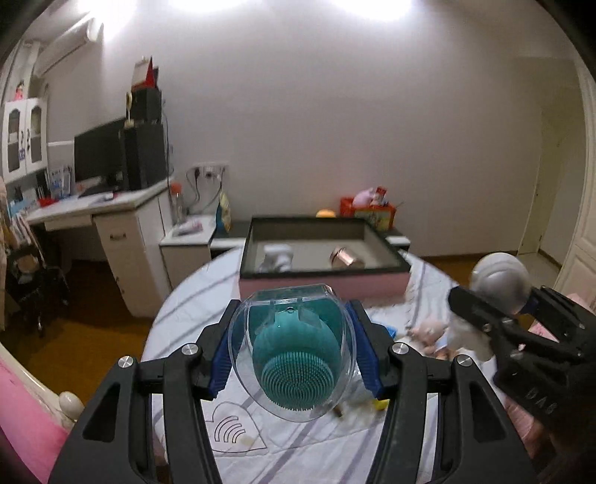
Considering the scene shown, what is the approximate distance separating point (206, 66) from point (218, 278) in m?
1.370

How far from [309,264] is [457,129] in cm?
182.2

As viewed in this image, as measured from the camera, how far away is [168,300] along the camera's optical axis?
336mm

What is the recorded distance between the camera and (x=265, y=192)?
1434mm

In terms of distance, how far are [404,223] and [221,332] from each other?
1800mm

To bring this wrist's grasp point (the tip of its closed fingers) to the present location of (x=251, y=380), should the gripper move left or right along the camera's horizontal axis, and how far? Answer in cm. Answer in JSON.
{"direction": "left", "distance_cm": 1.8}

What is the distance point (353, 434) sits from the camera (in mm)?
161

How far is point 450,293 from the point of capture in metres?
0.121

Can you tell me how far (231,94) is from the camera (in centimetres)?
112.8

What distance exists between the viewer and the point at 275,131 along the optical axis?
1.266 m

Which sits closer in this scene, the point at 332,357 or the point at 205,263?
the point at 332,357

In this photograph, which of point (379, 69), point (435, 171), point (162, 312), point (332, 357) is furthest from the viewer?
point (435, 171)

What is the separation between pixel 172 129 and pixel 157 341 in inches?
54.54

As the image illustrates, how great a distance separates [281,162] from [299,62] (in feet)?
2.224

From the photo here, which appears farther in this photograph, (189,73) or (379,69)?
(379,69)

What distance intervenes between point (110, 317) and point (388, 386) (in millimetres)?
1657

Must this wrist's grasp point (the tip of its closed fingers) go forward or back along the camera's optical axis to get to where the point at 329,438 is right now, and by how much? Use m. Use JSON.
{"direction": "forward", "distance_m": 0.030}

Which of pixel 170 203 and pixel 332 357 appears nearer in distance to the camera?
pixel 332 357

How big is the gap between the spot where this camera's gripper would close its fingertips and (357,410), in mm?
164

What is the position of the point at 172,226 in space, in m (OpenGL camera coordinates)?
(-0.744, 0.117, -1.279)

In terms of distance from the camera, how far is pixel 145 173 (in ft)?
3.286

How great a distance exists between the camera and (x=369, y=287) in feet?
1.150

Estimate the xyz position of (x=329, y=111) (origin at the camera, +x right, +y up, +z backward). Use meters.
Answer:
(0.230, 0.828, -1.234)

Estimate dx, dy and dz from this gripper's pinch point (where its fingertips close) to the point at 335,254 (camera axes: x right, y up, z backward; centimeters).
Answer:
(7.8, 1.7, -27.7)

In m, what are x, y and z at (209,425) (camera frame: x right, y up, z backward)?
(-0.083, -0.180, -0.165)

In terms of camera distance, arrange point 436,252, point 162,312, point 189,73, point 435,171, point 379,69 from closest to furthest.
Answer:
point 162,312 → point 189,73 → point 379,69 → point 435,171 → point 436,252

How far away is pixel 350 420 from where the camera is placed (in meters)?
0.177
